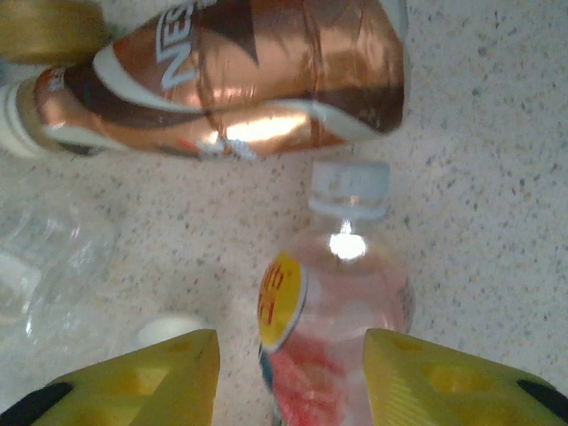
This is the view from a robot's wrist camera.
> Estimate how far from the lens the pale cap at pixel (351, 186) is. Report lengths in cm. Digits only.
12.4
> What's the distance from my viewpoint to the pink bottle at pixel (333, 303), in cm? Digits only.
12.4
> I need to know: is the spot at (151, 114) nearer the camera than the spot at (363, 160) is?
Yes
